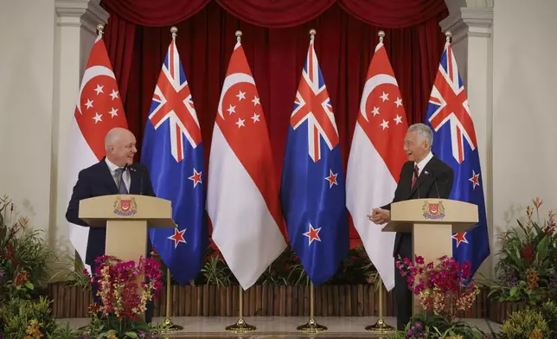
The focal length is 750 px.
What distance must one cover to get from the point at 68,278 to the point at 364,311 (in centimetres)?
249

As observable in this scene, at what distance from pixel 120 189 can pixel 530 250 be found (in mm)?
3217

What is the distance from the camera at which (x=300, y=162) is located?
19.3 feet

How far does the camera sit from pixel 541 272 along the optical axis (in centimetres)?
566

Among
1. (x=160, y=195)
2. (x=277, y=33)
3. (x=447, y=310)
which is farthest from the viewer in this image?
(x=277, y=33)

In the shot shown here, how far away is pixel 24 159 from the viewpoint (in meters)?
6.23

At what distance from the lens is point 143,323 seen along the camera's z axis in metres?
4.04

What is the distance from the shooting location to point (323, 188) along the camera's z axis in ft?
19.2

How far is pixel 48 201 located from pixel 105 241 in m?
2.36

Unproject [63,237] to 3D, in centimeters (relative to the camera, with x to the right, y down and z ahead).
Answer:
(-180, 57, 624)

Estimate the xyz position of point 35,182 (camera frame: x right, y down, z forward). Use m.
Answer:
(-2.03, 0.11, 6.21)

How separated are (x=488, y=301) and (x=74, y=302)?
3.40m

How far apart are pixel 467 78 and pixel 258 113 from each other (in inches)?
77.5

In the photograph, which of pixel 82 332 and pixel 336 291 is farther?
pixel 336 291

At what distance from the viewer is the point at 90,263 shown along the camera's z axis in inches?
176

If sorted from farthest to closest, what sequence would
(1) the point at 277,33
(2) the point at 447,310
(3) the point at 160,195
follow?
(1) the point at 277,33 > (3) the point at 160,195 > (2) the point at 447,310

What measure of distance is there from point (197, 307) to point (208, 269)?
13.1 inches

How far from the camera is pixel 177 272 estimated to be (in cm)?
575

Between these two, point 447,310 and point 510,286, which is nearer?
point 447,310

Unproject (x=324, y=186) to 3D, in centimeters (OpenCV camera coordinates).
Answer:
(36, 13, 586)

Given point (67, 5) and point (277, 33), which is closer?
point (67, 5)

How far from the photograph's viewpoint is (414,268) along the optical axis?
13.2 feet

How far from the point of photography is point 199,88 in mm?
7496
